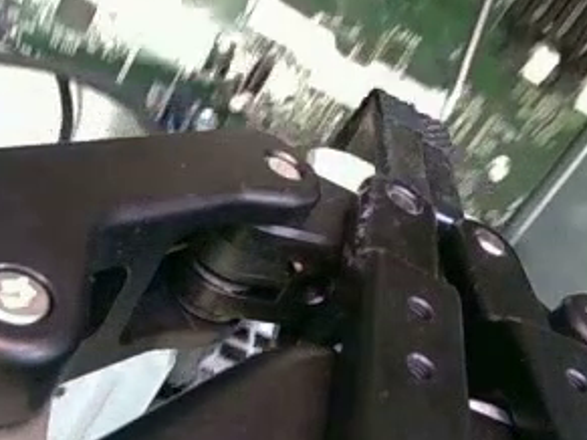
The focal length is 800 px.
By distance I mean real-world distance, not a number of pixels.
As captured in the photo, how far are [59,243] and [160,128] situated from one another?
6.77 inches

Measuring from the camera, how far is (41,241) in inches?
3.22

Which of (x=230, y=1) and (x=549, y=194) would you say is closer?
(x=230, y=1)

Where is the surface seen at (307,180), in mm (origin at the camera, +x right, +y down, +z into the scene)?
(2, -6, 119)

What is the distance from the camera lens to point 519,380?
97mm

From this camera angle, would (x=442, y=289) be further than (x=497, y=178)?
No

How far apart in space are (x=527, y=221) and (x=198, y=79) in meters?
0.125

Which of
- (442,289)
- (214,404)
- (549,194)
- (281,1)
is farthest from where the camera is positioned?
(549,194)

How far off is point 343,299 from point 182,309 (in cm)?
2.5

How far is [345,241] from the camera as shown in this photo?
0.118m

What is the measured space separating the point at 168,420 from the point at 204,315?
39 millimetres

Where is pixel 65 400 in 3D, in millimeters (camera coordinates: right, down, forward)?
(-62, 49, 223)

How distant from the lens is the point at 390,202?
12.5 cm

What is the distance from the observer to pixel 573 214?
10.10 inches

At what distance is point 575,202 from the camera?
0.848ft

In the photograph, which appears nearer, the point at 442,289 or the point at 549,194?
the point at 442,289

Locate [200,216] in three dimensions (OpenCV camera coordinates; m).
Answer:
(-0.012, 0.000, 0.102)

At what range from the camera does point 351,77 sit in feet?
0.860

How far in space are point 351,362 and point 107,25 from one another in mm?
198

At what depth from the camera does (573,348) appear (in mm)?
105

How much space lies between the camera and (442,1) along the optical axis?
248mm

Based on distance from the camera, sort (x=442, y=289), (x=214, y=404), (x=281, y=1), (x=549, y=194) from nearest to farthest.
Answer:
(x=214, y=404) → (x=442, y=289) → (x=281, y=1) → (x=549, y=194)

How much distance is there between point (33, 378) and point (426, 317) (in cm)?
4.6
